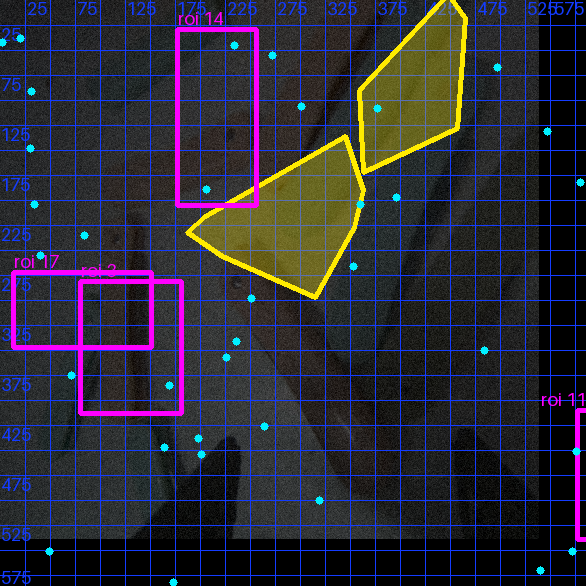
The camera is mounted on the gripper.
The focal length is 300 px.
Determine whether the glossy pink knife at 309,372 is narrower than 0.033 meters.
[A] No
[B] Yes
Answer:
B
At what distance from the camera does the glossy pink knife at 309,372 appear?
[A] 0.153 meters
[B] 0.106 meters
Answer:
B
